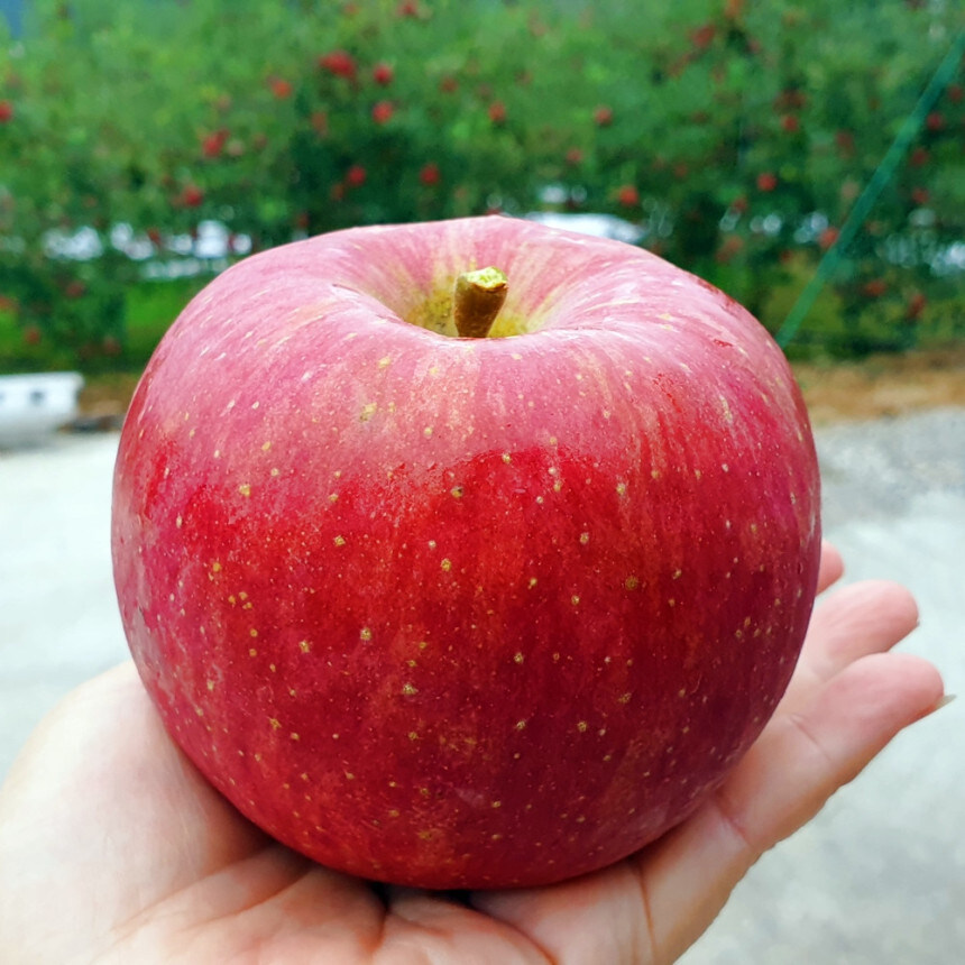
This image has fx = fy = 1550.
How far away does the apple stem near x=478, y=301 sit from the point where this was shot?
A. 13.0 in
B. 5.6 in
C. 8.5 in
C. 8.5 in
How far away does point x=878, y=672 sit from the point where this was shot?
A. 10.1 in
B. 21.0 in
A. 10.1 in
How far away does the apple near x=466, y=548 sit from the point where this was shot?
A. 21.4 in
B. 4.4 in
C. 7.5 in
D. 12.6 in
C. 7.5 in
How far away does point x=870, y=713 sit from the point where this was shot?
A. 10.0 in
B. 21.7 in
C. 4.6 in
A. 10.0 in
